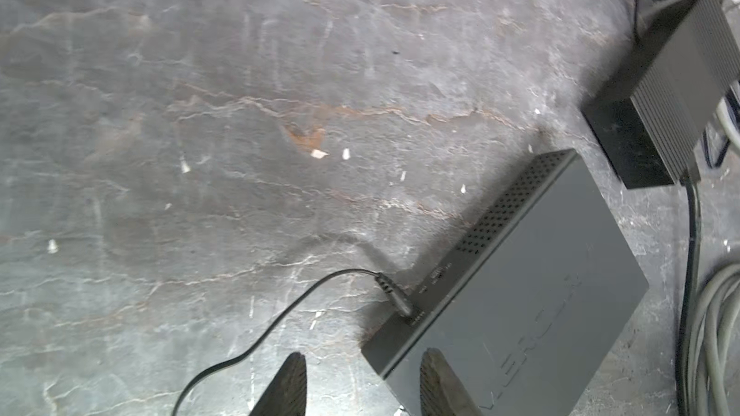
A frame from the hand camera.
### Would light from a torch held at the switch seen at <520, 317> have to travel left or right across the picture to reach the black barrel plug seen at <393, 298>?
Left

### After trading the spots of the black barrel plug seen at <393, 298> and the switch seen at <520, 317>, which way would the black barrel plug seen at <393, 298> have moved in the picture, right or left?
Right

